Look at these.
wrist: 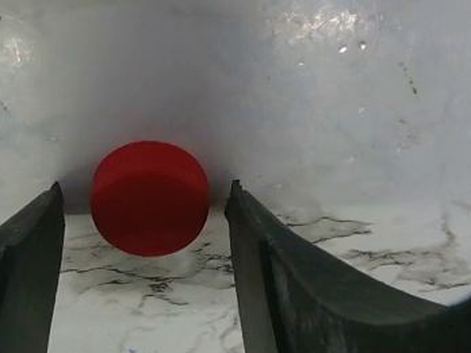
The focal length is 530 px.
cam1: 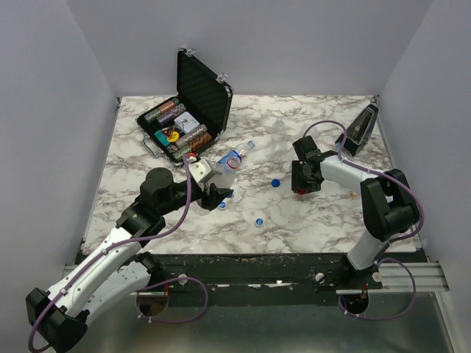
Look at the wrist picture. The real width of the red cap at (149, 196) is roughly 1.2 in.
